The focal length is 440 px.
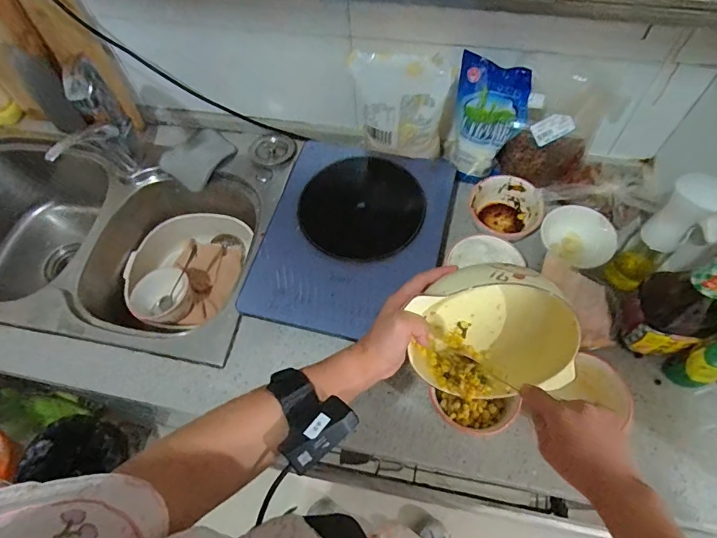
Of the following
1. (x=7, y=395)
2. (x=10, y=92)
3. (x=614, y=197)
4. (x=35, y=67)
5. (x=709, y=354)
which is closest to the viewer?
(x=709, y=354)

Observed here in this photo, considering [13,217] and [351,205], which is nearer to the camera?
[351,205]

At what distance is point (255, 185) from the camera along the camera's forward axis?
32.65 inches

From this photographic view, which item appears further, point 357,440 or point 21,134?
point 21,134

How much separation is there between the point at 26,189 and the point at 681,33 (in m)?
1.235

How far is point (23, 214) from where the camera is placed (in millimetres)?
1012

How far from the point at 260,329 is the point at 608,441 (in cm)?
48.1

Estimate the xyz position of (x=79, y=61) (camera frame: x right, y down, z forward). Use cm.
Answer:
(-39.2, -29.2, 62.4)

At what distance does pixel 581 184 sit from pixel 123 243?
832 mm

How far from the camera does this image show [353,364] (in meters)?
0.453

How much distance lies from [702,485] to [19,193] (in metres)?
1.327

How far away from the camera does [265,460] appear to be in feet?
1.320

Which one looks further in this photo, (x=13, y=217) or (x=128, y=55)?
(x=13, y=217)

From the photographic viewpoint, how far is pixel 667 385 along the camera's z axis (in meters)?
0.616

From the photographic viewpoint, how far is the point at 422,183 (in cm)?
74.3

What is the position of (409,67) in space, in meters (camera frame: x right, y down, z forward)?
(0.073, -0.291, 0.640)

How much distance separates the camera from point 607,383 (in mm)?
593

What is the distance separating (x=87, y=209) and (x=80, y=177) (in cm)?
8.5

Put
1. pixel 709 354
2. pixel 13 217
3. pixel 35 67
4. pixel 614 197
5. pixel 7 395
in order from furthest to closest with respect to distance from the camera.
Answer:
pixel 7 395 > pixel 13 217 > pixel 35 67 > pixel 614 197 > pixel 709 354

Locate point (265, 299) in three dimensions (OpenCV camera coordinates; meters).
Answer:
(-0.139, 0.045, 0.659)

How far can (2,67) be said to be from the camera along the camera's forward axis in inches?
33.61

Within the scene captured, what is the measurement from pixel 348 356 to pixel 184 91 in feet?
2.247

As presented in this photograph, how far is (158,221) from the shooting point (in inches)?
35.32
